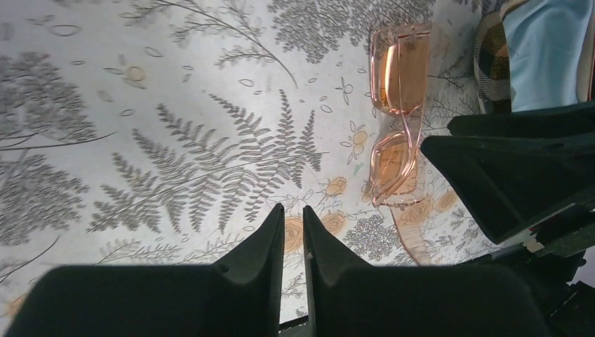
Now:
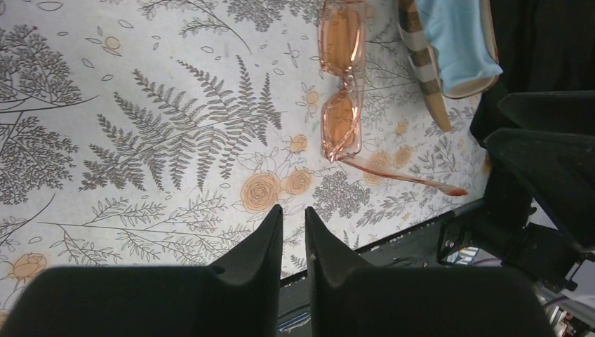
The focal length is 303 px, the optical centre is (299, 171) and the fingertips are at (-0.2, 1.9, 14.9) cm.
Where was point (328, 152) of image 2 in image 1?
[368, 195]
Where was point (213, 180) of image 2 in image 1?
[237, 223]
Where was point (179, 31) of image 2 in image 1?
[215, 62]
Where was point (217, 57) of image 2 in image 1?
[257, 91]
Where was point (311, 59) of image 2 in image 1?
[365, 95]
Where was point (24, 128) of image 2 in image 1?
[29, 166]
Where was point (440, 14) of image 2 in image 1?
[526, 49]
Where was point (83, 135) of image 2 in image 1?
[95, 174]
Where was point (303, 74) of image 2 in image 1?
[354, 111]
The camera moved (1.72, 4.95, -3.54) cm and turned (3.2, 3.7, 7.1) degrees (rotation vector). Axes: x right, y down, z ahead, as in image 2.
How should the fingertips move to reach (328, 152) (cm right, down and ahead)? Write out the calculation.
Match in image 1: (368, 195)
Lens distortion: small
Corrected for the turn = (368, 195) rotated by (-3.2, -3.7, -7.1) degrees = (351, 204)
Parallax in y = 204 - 152 = 52 px
Pixels from centre = 204 - 171 = 33 px
Depth = (focal length * move down - pixels from centre * move ahead) / parallax = (303 * 4.95 - 33 * (-3.54)) / 52 = (1499.85 - (-116.82)) / 52 = 1616.67 / 52 = 31.1 cm
Right of the camera = (x - centre x) * depth / focal length = (328 - 299) * 31.1 / 303 = 3.0 cm
Down from the camera = (y - centre y) * depth / focal length = (152 - 171) * 31.1 / 303 = -2.0 cm
Offset = (right, down, depth) - fingertips = (3.0, -2.0, 31.1) - (-0.2, 1.9, 14.9) = (3.2, -3.9, 16.2) cm
Would the fingertips close on that exact spot? no
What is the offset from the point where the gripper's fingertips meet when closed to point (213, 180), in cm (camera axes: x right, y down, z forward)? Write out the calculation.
Match in image 1: (237, 223)
Lens distortion: small
Corrected for the turn = (237, 223) rotated by (-3.2, -3.7, -7.1) degrees = (224, 250)
Parallax in y = 250 - 180 = 70 px
Pixels from centre = 250 - 171 = 79 px
Depth = (focal length * move down - pixels from centre * move ahead) / parallax = (303 * 4.95 - 79 * (-3.54)) / 70 = (1499.85 - (-279.66)) / 70 = 1779.51 / 70 = 25.4 cm
Right of the camera = (x - centre x) * depth / focal length = (213 - 299) * 25.4 / 303 = -7.2 cm
Down from the camera = (y - centre y) * depth / focal length = (180 - 171) * 25.4 / 303 = 0.8 cm
Offset = (right, down, depth) - fingertips = (-7.2, 0.8, 25.4) - (-0.2, 1.9, 14.9) = (-7.0, -1.1, 10.5) cm
Would the fingertips close on that exact spot? no
